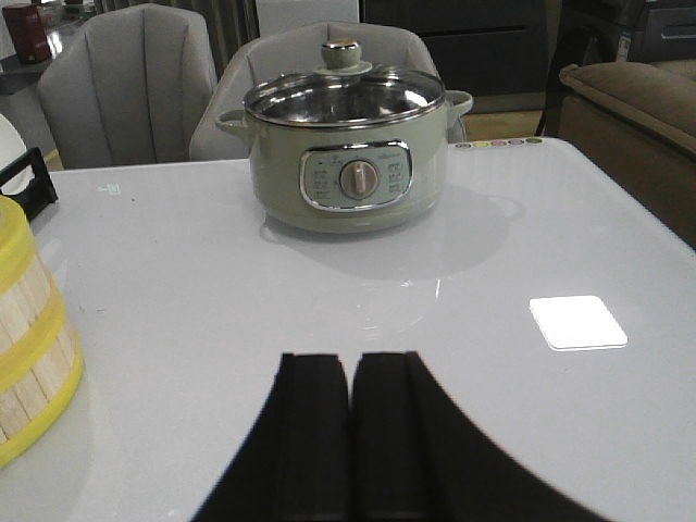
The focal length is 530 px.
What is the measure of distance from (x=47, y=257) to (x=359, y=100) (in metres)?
0.407

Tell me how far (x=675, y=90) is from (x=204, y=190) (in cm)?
109.4

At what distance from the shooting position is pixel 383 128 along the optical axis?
54.9cm

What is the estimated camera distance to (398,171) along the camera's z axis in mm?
567

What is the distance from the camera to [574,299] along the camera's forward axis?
0.502 m

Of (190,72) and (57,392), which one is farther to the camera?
(190,72)

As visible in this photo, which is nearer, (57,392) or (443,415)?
(443,415)

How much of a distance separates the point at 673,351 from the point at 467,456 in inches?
17.19

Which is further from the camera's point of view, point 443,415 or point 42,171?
point 42,171

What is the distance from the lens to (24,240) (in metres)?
0.388

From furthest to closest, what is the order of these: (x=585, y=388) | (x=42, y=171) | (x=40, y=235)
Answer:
(x=42, y=171) → (x=40, y=235) → (x=585, y=388)

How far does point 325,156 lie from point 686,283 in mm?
371

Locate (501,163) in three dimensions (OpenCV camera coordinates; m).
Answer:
(0.232, -0.125, 0.791)

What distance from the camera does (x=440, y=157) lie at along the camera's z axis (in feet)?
2.041

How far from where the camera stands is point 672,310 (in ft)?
1.580

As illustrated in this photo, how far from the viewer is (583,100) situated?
61.30 inches

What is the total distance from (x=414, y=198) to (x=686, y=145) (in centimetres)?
82.8

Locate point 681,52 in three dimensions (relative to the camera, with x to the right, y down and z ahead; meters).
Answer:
(1.014, -0.589, 1.623)

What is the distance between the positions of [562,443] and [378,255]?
0.918 ft

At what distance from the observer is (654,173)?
1.236m

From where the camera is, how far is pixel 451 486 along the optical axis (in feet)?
0.241

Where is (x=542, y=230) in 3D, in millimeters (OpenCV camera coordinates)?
(227, -21, 618)

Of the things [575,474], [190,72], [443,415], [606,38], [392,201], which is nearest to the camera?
[443,415]
